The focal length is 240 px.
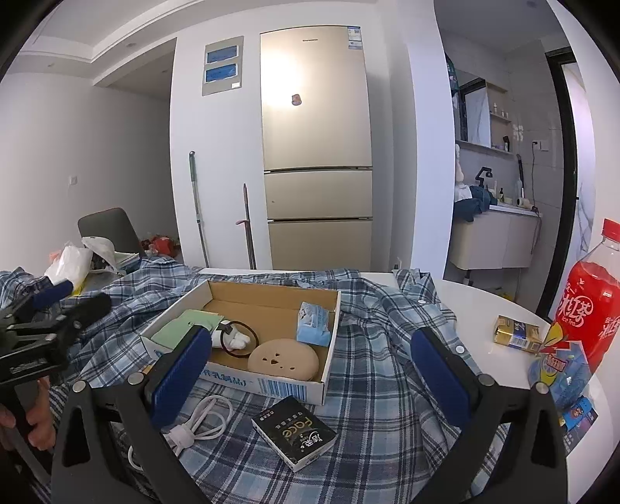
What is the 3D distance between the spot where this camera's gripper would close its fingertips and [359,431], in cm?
14.4

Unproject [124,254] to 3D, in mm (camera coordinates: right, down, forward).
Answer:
(-564, -12, 570)

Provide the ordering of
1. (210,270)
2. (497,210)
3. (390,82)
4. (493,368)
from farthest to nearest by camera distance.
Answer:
(390,82)
(497,210)
(210,270)
(493,368)

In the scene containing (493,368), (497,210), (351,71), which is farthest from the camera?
(497,210)

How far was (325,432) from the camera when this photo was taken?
0.164 meters

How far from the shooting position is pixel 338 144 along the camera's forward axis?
1.033 m

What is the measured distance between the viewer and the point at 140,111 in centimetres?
218.8

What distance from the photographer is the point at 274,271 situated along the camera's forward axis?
555 mm

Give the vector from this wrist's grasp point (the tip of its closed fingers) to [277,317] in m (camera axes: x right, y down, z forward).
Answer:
(-0.051, 0.056, 0.239)

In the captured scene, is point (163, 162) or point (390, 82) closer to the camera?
point (390, 82)

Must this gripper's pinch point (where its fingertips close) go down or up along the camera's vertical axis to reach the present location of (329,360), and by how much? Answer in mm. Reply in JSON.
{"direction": "down", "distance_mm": 66}

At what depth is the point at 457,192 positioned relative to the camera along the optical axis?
3.723 feet

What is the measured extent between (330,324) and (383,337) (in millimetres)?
85

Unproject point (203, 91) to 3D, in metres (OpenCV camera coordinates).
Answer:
(-0.820, -1.298, 1.373)

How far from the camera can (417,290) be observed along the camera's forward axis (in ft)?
1.275

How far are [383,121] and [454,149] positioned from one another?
605mm

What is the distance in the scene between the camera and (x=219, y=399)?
21.6 cm

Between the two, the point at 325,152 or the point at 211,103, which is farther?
the point at 211,103

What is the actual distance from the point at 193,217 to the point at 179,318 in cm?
167.8

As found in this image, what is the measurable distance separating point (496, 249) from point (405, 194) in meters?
0.724

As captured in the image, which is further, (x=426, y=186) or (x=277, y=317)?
(x=426, y=186)

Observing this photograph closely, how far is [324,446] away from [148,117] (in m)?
3.886

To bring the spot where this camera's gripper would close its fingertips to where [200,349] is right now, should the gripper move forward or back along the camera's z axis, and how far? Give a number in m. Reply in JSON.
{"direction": "back", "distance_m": 0.038}

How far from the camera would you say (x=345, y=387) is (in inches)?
9.28

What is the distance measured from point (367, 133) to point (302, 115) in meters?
0.323

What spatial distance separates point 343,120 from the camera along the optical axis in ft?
3.246

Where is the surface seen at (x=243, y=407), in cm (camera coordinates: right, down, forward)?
(-6.9, 15.6, 20.9)
